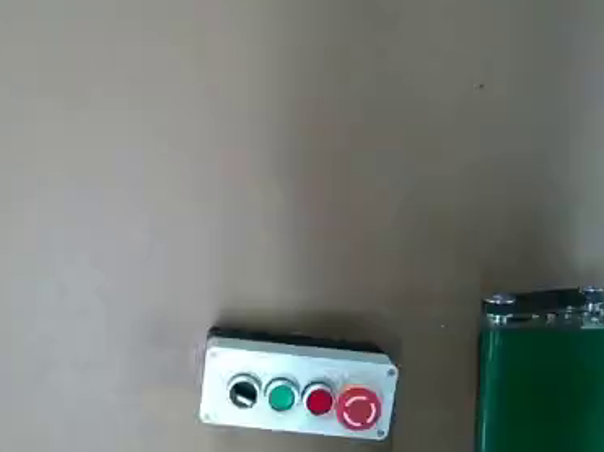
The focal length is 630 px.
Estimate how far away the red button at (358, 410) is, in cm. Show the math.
Actual size ≈ 3.8 cm
Edges: (358, 386), (358, 430)
Size in pixels = 430 − 386 = 44 px
Depth = focal length × actual size ÷ size in pixels = 630 × 3.8 ÷ 44 = 54.4 cm
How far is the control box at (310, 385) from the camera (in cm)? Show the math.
Actual size ≈ 17.1 cm
Edges: (202, 375), (395, 394)
Size in pixels = √((395 − 202)² + (394 − 375)²) = 194 px
Depth = focal length × actual size ÷ size in pixels = 630 × 17.1 ÷ 194 = 55.5 cm
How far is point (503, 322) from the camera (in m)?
0.555
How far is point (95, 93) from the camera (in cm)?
57.8
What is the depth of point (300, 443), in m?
0.637
